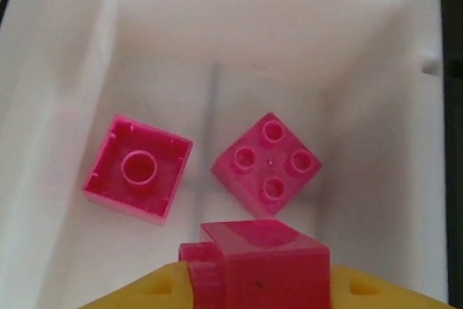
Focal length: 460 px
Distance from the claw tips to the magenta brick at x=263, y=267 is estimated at 2.4cm.
